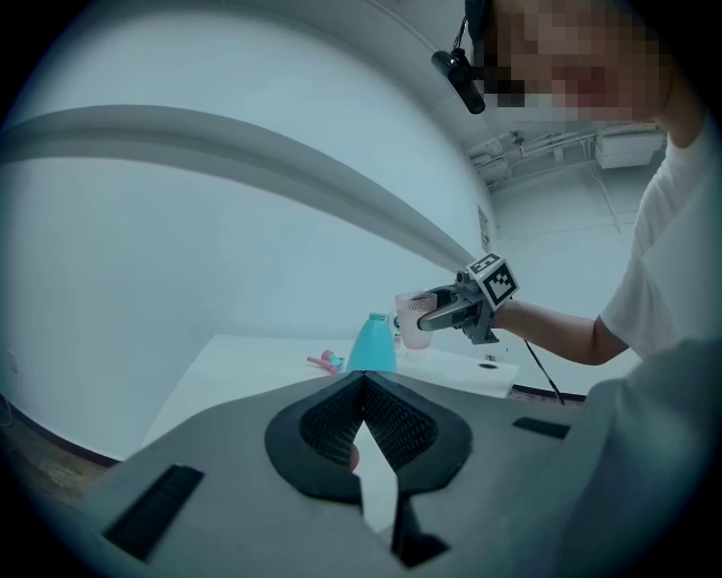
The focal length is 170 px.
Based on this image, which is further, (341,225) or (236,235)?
(341,225)

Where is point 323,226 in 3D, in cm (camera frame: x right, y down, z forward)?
(-17.8, -28.6, 75.1)

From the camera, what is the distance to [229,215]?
0.524m

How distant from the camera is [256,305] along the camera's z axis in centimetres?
58.0

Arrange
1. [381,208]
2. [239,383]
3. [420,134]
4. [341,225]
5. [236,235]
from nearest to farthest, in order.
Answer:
[239,383], [236,235], [341,225], [381,208], [420,134]

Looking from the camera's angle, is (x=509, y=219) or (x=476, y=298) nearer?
(x=476, y=298)

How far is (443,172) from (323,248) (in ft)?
4.114

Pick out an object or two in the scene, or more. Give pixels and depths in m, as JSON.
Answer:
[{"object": "container", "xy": [369, 346], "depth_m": 0.233}, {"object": "cup", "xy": [414, 318], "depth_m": 0.285}]

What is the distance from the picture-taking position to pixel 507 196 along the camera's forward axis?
1964 millimetres

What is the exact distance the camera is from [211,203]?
1.576 ft

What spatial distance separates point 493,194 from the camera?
2.131 meters

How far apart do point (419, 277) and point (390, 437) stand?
1.136 metres

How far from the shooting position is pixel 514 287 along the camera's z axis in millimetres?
228

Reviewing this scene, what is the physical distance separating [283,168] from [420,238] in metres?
0.953

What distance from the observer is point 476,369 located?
415 millimetres

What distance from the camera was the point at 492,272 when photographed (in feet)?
0.760

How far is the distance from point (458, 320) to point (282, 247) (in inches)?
25.76

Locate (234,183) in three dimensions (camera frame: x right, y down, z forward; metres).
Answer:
(-0.512, -0.421, 0.525)
